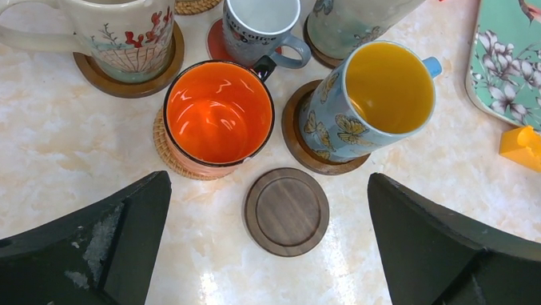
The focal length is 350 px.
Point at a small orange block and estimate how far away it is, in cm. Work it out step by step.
Pixel: (525, 148)
Endpoints: (521, 164), (536, 132)
Span in pixels = sqrt((536 - 521)^2 + (164 - 132)^2) = 35 px
True span: about 4.4 cm
Depth = focal length * true span / span in pixels = 350 * 4.4 / 35 = 44.0 cm
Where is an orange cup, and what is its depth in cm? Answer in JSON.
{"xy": [218, 117], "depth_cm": 35.6}
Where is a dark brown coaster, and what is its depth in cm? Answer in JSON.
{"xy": [287, 212], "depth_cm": 35.4}
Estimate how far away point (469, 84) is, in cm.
45.0
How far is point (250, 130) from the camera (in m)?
0.336
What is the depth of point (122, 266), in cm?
10.1
